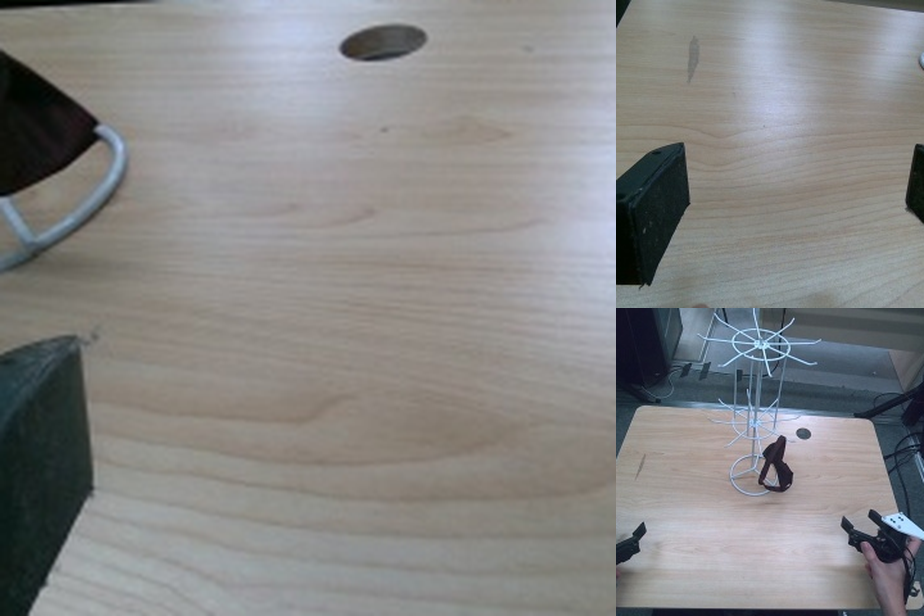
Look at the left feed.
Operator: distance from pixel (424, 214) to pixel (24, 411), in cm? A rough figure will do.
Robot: 22
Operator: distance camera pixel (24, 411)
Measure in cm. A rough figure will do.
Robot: 8
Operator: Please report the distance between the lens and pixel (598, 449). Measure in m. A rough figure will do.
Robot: 0.19
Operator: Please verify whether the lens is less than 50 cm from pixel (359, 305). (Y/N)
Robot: Y
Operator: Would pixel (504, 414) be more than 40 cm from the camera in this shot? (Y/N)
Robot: N
